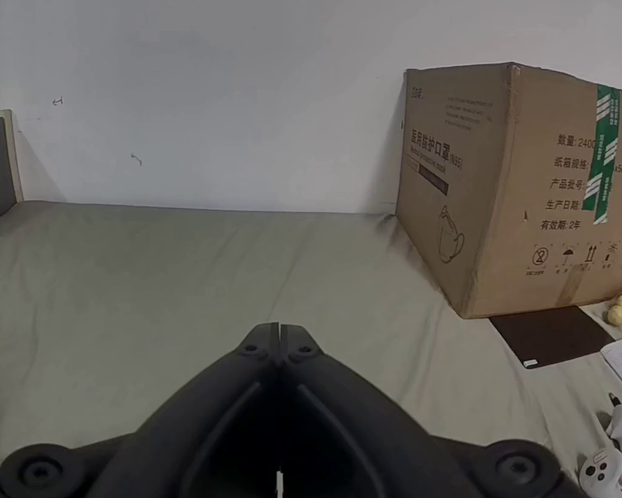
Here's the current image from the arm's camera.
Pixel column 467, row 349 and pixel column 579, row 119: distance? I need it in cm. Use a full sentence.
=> The Euclidean distance from pixel column 467, row 349 to pixel column 579, row 119 measures 46.8 centimeters.
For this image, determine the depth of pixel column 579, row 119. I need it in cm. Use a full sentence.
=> The distance from the camera to pixel column 579, row 119 is 49.4 centimeters.
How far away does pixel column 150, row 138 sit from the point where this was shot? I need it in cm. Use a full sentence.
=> Along the camera's viewing axis, pixel column 150, row 138 is 105.4 centimeters out.
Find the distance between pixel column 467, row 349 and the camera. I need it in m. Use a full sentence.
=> The camera sees pixel column 467, row 349 at a depth of 0.584 meters.
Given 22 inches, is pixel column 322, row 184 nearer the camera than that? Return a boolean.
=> false
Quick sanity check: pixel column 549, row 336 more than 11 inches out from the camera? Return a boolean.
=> true
